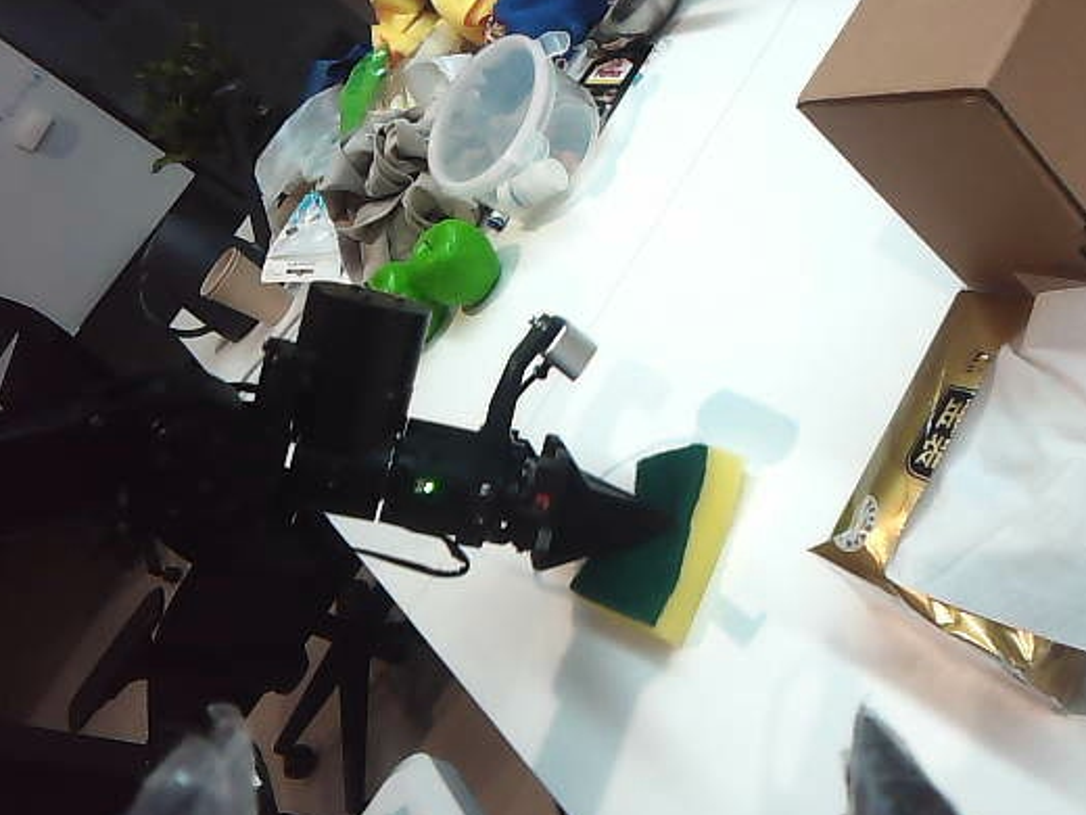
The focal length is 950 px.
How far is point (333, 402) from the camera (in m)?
0.456
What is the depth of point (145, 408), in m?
0.427
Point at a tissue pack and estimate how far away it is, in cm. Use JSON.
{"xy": [1032, 483], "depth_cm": 33.5}
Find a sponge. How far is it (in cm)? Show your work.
Location: (671, 536)
Endpoints: (624, 617), (710, 445)
Span in pixels = sqrt((710 - 624)^2 + (617 - 445)^2) = 192 px
Physical span ≈ 10.5 cm
Depth = focal length * physical span / span in pixels = 950 * 10.5 / 192 = 52.0 cm
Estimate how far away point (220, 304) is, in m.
1.386
